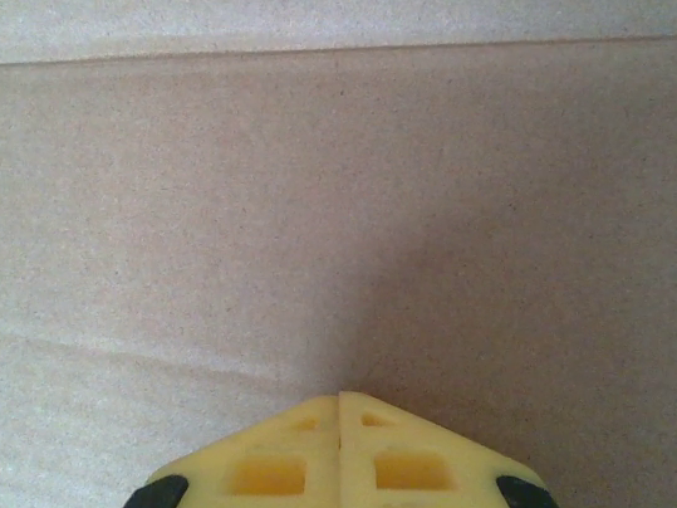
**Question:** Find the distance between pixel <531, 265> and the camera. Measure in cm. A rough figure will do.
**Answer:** 9 cm

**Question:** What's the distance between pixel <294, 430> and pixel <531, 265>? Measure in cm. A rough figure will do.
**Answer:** 5 cm

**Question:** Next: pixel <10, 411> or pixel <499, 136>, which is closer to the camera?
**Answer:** pixel <499, 136>

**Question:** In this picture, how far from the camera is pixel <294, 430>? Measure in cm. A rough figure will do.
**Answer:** 8 cm

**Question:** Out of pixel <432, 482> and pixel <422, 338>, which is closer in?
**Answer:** pixel <432, 482>

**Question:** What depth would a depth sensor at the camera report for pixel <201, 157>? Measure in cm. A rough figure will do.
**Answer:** 11 cm

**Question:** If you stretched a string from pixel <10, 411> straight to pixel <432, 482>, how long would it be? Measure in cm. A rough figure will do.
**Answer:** 10 cm

